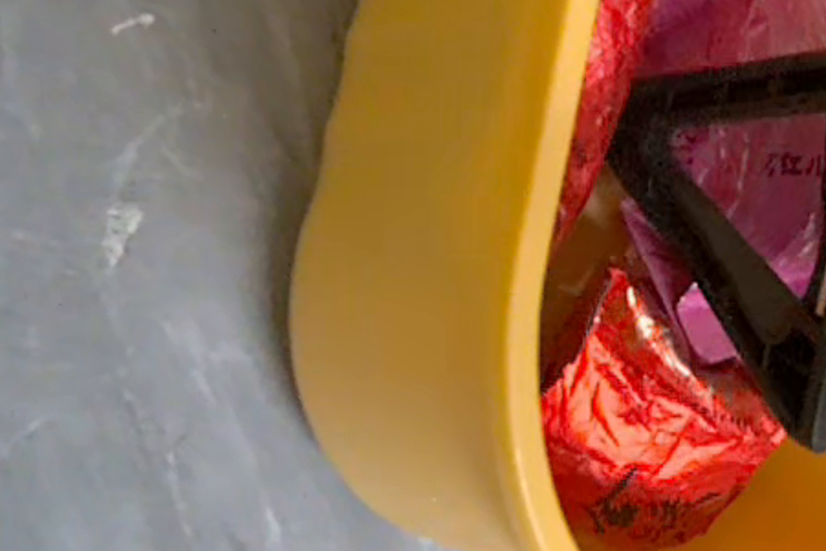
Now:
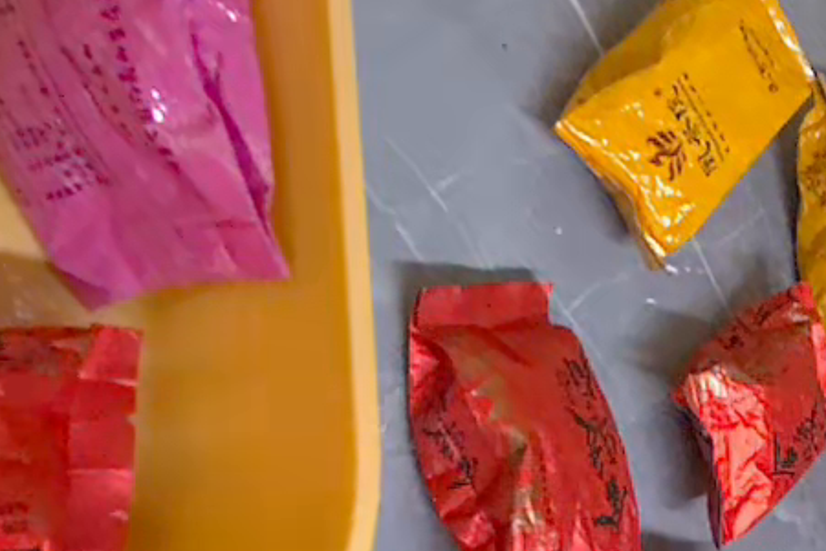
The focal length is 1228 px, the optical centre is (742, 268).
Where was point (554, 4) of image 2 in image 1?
out of view
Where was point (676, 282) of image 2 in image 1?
out of view
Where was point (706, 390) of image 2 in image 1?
out of view
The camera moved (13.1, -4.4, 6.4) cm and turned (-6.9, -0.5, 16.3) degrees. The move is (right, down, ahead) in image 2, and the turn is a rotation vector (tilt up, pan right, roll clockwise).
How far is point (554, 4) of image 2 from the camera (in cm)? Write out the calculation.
Match in image 1: out of view, so can't triangulate
Depth by eye ≈ 39.8 cm
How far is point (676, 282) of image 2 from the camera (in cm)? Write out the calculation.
Match in image 1: out of view, so can't triangulate
Depth by eye ≈ 43.6 cm
